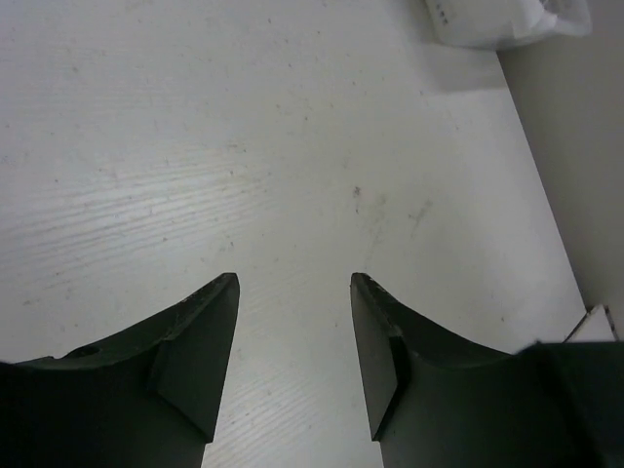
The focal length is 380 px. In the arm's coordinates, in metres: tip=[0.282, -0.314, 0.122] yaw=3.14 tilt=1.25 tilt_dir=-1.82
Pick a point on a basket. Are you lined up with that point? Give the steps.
Basket: at (487, 24)
Going straight down, the gripper lands at: (195, 307)
Offset right in the picture ≈ 0.273 m
Offset up in the picture ≈ 0.315 m
Picture right, in the arm's axes = (cos(yaw), sin(yaw)) = (cos(3.14), sin(3.14)) = (-1.000, 0.002)
Picture up, in the arm's axes = (-sin(yaw), cos(yaw)) = (-0.002, -1.000)
Move = offset right · picture right + offset up · picture up = 0.273 · (-1.000, 0.002) + 0.315 · (-0.002, -1.000) = (-0.274, -0.314) m
New position = tip + move = (0.282, -0.314) + (-0.274, -0.314) = (0.008, -0.628) m
Distance to move = √((-0.274)² + (-0.314)²) = 0.417 m
Lined up (within 0.02 m)? 0.417 ≥ 0.02, so no
